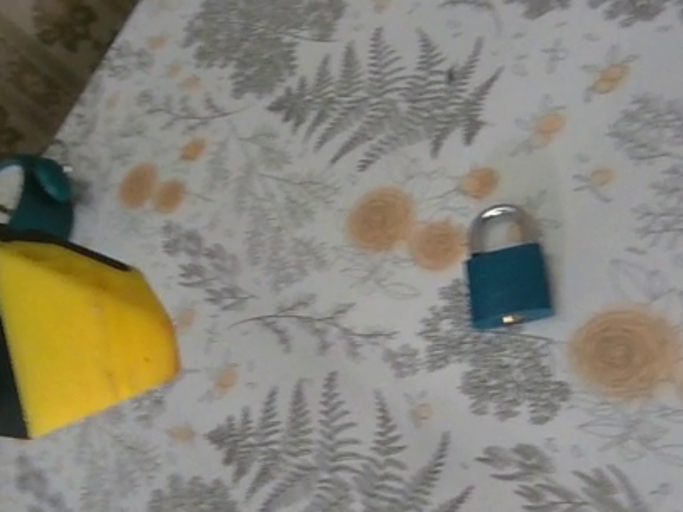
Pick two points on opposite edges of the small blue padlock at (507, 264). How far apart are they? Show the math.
Real size: about 3.5 cm
Opposite edges: (466, 271), (544, 259)
Apparent size = sqrt((544 - 466)^2 + (271 - 259)^2) = 79 px
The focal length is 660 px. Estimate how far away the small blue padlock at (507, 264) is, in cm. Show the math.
Depth = focal length * real size / apparent size = 660 * 3.5 / 79 = 29.2 cm
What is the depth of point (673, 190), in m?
0.292
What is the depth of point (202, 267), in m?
0.444
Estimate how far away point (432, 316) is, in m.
0.339
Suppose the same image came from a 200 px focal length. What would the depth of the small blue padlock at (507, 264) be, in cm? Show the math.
Depth = focal length * real size / apparent size = 200 * 3.5 / 79 = 8.9 cm
